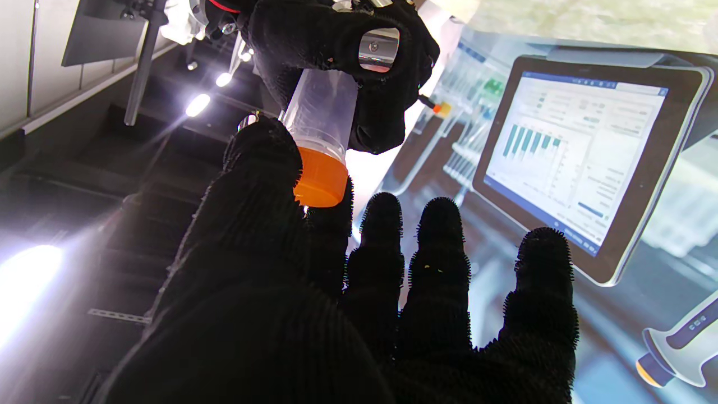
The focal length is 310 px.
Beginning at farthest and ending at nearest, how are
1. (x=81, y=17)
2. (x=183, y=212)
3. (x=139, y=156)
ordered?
(x=139, y=156), (x=183, y=212), (x=81, y=17)

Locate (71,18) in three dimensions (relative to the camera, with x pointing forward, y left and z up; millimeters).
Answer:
(2976, 2823, 1805)

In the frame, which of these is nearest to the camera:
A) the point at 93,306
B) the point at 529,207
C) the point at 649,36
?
the point at 649,36

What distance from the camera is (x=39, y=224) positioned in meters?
2.77

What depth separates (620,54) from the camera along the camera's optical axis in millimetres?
596

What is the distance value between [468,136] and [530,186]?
254 mm

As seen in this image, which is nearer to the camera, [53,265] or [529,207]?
[529,207]

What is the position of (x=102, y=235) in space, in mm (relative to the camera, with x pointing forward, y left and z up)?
(2911, 2428, -328)

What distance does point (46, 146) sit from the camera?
3231 mm

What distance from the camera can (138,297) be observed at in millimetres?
2609

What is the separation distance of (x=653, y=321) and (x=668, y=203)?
181mm

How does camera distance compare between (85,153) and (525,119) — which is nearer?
(525,119)

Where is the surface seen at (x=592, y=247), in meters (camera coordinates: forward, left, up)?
(0.543, -0.421, -0.083)

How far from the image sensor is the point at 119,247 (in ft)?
9.51

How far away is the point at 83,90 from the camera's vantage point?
12.143ft

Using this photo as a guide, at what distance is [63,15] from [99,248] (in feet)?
7.36

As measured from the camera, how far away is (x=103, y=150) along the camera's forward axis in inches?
153.93

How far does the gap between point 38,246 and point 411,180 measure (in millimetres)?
3320

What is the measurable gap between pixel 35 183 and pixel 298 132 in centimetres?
436.2

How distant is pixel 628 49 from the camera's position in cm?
58.6

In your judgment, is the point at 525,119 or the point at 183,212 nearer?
the point at 525,119

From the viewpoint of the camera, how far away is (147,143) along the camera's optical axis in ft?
14.15

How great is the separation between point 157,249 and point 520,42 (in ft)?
11.29
